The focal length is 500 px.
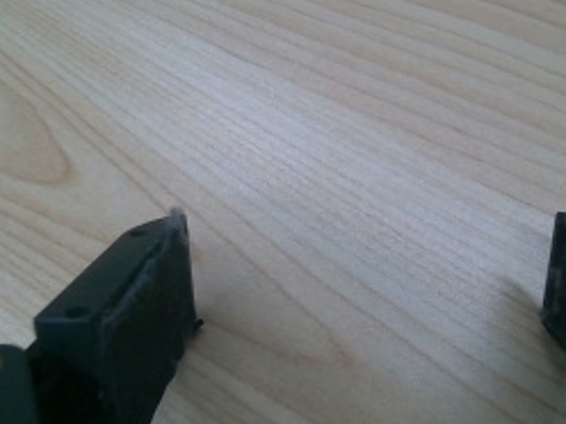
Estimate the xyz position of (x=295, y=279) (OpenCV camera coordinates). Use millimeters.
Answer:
(3, 17, 123)

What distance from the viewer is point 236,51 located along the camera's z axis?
0.162 metres

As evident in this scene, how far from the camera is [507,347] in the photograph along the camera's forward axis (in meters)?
0.111

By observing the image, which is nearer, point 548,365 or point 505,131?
point 548,365

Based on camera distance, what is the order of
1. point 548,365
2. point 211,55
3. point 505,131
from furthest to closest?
point 211,55 → point 505,131 → point 548,365

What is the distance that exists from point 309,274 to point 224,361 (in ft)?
0.093

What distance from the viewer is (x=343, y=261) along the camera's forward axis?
4.88 inches

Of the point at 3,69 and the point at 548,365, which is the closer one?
the point at 548,365

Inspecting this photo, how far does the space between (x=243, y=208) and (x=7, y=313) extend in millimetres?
61

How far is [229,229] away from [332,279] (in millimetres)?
30

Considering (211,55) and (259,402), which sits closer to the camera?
(259,402)

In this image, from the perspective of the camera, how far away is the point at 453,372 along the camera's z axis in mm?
109

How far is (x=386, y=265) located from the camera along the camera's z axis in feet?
0.403

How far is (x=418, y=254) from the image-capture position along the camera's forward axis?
0.405ft

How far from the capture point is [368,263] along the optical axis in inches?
4.86

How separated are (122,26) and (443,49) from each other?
0.107 m

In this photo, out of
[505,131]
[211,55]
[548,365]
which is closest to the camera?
[548,365]

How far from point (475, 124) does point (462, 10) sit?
0.051m

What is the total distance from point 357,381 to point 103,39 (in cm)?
13.4

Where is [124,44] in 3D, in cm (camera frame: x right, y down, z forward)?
(-5.1, -5.5, 16.6)

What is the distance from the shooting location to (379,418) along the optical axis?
4.16 inches

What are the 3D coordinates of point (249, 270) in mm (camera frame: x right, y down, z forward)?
(-8, 14, 125)

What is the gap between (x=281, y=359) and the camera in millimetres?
114
